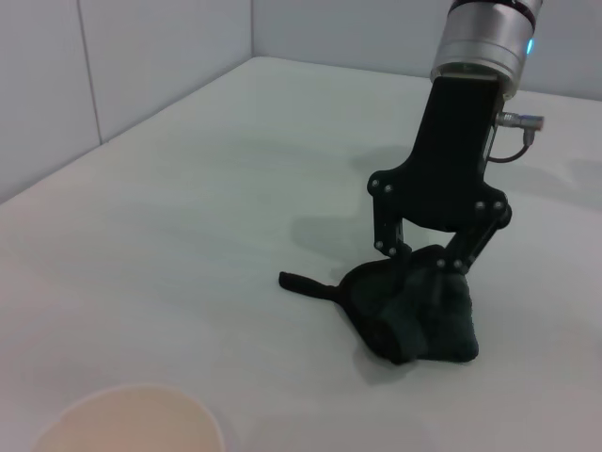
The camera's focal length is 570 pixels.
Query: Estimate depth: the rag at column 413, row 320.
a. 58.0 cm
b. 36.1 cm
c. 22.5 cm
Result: b. 36.1 cm
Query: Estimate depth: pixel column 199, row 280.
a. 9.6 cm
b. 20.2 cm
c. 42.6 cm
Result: c. 42.6 cm
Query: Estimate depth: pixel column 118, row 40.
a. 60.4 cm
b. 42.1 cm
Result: a. 60.4 cm
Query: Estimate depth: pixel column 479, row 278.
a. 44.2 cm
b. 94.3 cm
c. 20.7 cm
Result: a. 44.2 cm
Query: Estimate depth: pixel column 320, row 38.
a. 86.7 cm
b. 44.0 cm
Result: a. 86.7 cm
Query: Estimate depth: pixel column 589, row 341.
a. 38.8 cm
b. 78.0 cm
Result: a. 38.8 cm
